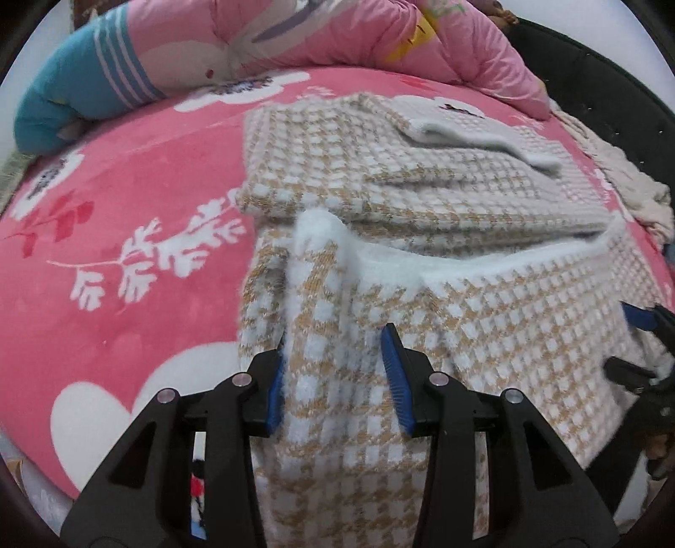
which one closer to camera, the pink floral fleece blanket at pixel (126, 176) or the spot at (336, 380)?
spot at (336, 380)
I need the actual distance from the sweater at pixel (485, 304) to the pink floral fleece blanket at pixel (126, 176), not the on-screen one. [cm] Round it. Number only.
33
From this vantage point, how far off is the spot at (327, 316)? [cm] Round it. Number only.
10
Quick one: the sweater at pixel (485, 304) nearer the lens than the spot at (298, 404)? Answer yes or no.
no
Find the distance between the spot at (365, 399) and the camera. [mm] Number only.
101
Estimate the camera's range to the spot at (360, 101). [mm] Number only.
251
